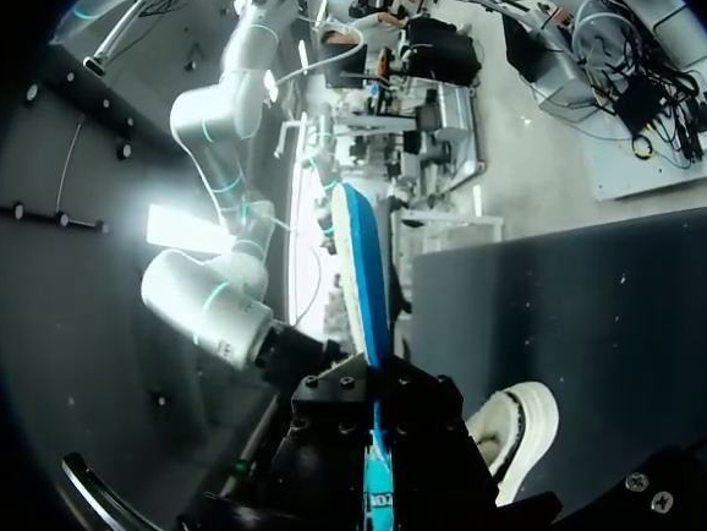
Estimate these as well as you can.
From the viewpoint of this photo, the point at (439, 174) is 2.35 m away.
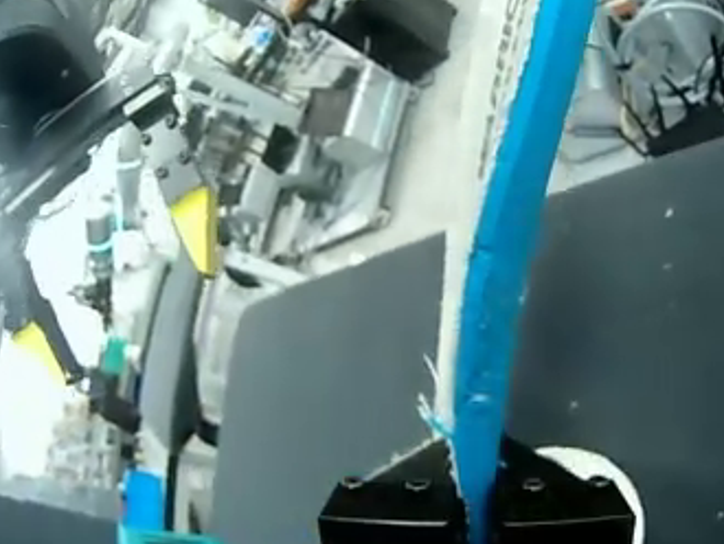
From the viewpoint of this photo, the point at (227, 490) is 0.61 m away.
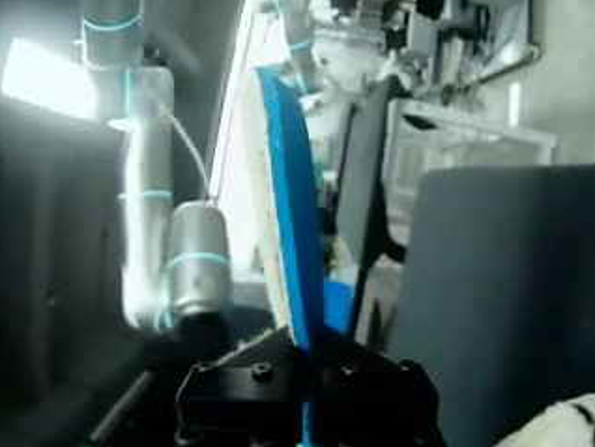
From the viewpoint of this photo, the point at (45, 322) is 2.99 m away.
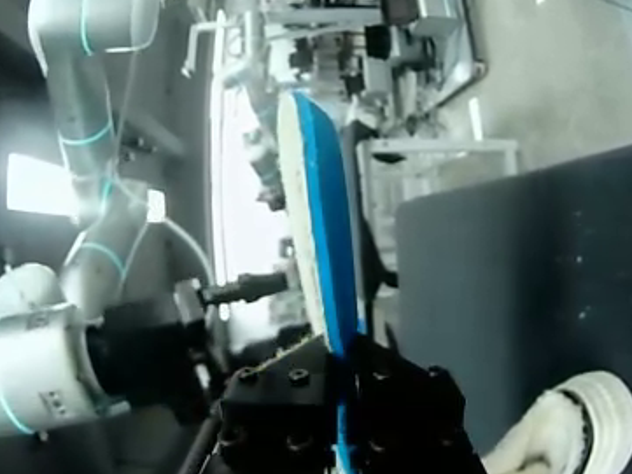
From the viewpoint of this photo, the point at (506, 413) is 0.32 m away.
